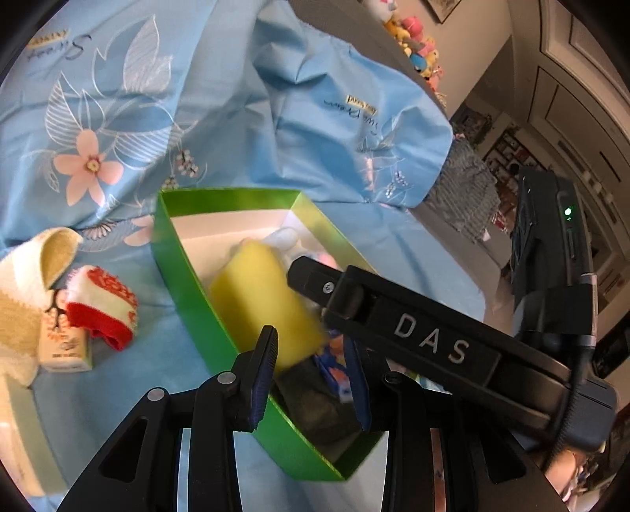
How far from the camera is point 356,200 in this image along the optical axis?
0.562 metres

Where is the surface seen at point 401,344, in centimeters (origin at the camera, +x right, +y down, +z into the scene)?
(2.4, 2.0, 6.0)

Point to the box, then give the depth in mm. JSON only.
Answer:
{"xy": [185, 284], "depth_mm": 166}

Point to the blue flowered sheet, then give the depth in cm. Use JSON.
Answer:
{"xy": [236, 79], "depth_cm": 20.8}

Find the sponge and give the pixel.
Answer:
(260, 299)

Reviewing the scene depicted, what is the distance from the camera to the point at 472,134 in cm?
302.3

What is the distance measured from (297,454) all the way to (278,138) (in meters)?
0.411

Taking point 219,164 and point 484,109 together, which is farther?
point 484,109

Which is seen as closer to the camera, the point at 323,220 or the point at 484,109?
the point at 323,220

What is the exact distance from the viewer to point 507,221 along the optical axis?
2287mm

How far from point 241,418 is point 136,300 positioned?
19.0cm

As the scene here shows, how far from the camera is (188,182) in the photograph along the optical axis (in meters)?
0.283

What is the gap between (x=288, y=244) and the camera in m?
0.224

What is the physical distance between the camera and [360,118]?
361 mm

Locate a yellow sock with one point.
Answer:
(24,299)

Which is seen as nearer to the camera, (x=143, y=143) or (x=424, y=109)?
(x=143, y=143)

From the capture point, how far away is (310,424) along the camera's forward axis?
168 millimetres

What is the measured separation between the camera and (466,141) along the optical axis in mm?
1003

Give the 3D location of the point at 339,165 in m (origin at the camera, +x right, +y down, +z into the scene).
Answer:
(0.053, -0.203, 0.445)

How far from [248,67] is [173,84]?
0.109m

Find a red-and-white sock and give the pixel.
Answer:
[102,311]

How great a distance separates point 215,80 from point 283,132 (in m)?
0.173
